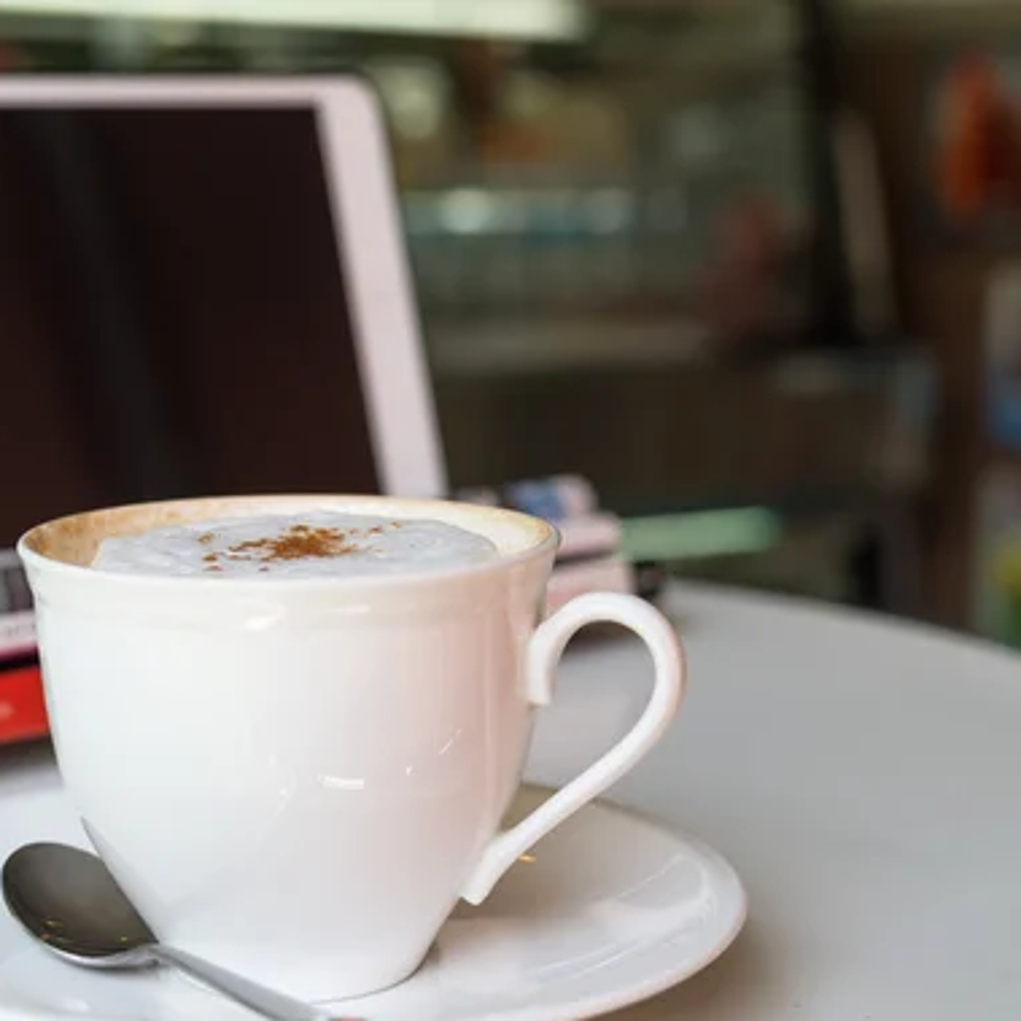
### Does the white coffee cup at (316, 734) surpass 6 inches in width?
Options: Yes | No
No

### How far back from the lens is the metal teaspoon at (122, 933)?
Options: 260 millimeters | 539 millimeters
539 millimeters

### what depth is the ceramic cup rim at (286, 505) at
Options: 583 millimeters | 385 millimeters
583 millimeters

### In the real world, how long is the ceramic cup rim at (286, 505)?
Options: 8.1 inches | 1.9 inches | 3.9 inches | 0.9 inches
3.9 inches

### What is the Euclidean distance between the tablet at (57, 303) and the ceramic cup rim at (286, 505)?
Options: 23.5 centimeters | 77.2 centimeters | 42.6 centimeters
23.5 centimeters

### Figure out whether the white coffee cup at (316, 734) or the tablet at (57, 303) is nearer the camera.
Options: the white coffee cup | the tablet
the white coffee cup

